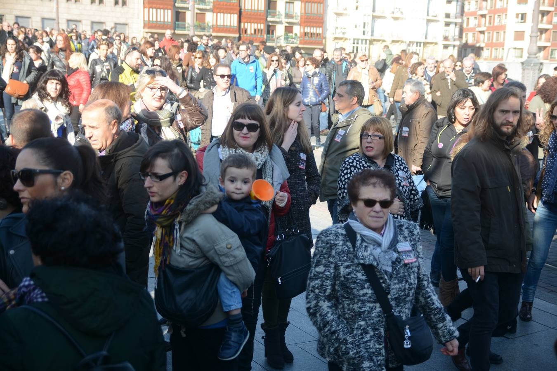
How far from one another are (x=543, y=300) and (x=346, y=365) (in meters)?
3.76

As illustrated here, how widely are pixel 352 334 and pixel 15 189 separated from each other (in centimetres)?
182

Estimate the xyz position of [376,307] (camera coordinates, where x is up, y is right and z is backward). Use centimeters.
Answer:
(-63, 50, -303)

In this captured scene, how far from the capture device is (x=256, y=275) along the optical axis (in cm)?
401

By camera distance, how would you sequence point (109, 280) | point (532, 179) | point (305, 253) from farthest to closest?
point (532, 179)
point (305, 253)
point (109, 280)

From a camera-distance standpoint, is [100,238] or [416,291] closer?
[100,238]

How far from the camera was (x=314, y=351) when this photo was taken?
15.6 feet

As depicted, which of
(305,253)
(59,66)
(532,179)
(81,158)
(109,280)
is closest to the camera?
(109,280)

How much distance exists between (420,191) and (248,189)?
129 inches

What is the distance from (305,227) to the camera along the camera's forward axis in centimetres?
469

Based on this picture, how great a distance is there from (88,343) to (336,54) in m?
15.6

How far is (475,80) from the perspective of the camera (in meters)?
11.1

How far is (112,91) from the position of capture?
199 inches

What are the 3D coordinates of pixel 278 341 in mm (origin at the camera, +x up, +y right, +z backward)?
(-1188, -2, -4469)

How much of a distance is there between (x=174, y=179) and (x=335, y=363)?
131 cm

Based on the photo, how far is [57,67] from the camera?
49.8ft

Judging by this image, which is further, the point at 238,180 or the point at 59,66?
the point at 59,66

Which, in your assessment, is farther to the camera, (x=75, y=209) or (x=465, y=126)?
(x=465, y=126)

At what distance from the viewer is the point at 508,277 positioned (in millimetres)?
4066

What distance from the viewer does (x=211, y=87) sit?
13570 millimetres

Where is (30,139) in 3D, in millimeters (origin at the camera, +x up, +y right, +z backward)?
(322, -1738, -4113)

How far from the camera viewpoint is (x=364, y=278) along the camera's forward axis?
3.03 metres

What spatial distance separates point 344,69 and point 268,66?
220 cm
